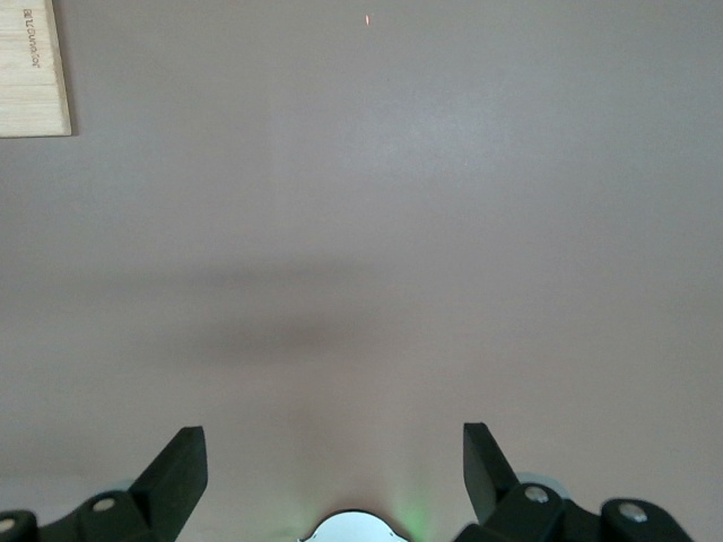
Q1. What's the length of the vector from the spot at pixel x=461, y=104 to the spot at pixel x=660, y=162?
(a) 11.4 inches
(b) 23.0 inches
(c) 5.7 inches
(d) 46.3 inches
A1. (a) 11.4 inches

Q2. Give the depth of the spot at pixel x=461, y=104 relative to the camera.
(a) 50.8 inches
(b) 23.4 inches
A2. (b) 23.4 inches

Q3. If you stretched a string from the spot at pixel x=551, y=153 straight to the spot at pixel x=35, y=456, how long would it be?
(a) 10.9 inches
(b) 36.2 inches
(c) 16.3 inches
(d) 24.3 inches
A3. (b) 36.2 inches

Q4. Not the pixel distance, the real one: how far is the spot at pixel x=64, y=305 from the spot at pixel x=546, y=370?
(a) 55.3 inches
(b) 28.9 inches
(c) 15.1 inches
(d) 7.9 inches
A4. (b) 28.9 inches

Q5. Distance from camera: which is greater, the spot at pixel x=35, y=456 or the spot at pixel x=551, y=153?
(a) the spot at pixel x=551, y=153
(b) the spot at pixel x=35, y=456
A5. (b) the spot at pixel x=35, y=456

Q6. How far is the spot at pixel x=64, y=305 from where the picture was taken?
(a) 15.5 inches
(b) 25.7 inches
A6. (b) 25.7 inches

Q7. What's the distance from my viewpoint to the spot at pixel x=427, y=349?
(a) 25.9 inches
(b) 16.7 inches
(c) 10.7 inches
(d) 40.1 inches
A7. (a) 25.9 inches

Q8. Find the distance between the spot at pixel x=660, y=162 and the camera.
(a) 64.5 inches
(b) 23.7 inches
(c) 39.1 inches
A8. (b) 23.7 inches

